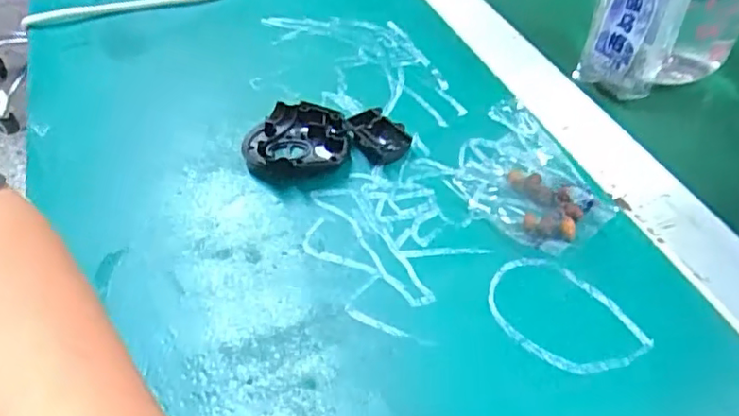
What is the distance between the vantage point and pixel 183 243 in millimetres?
319

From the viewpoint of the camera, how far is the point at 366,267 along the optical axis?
0.993 feet

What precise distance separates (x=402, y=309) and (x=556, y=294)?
71 mm

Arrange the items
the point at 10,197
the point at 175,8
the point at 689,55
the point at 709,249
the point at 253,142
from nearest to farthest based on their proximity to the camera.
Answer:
the point at 10,197 < the point at 709,249 < the point at 253,142 < the point at 689,55 < the point at 175,8

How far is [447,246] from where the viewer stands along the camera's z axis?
310 millimetres

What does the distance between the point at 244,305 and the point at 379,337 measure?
2.63 inches

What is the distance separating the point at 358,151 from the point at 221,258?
104 millimetres

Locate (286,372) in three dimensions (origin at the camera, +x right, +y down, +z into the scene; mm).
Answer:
(-36, 72, 266)

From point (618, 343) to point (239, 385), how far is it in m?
0.165

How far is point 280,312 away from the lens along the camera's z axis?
0.939ft

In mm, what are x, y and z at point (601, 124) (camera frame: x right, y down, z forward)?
(140, -50, 374)

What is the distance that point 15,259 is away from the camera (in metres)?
0.241

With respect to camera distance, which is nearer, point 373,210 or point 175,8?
point 373,210

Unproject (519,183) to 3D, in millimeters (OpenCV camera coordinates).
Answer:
(80, -13, 331)

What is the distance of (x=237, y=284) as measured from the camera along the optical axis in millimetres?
300

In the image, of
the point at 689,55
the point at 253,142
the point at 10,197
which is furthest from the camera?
the point at 689,55

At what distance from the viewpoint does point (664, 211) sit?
322 mm

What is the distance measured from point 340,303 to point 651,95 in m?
0.249

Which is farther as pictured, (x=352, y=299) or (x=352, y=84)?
(x=352, y=84)

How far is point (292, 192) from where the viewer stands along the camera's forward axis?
344 millimetres

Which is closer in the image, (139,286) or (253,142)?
(139,286)

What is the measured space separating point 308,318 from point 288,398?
4.0 centimetres

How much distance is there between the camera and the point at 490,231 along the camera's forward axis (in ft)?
1.033
